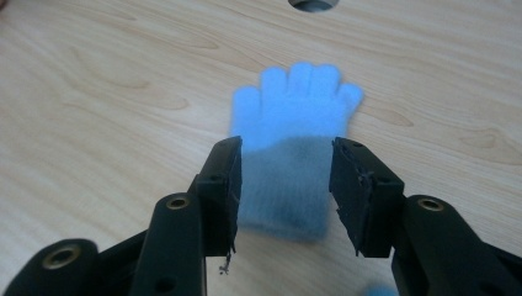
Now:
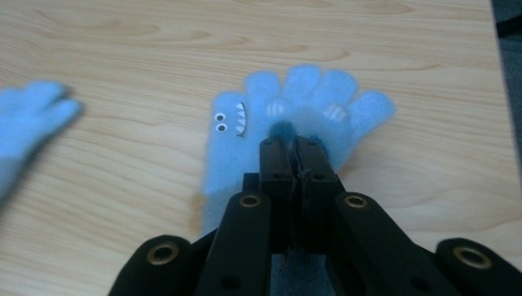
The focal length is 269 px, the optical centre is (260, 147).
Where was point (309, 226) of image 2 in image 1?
on the gripper
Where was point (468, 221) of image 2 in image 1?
out of view
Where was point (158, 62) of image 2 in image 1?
[174, 155]
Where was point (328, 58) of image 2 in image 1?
hidden
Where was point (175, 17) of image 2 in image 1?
[211, 94]
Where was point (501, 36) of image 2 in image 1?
out of view
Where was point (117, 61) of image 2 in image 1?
[130, 140]
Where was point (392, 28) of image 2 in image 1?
[495, 189]
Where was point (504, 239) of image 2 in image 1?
out of view
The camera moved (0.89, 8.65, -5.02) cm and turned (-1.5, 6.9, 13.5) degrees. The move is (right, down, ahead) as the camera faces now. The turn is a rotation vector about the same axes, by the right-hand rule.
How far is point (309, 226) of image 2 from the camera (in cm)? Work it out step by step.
In image 1: it moves with the camera, so can't triangulate
Depth ≈ 7.7 cm
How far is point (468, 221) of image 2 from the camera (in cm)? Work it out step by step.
In image 1: out of view, so can't triangulate
Depth ≈ 14.4 cm
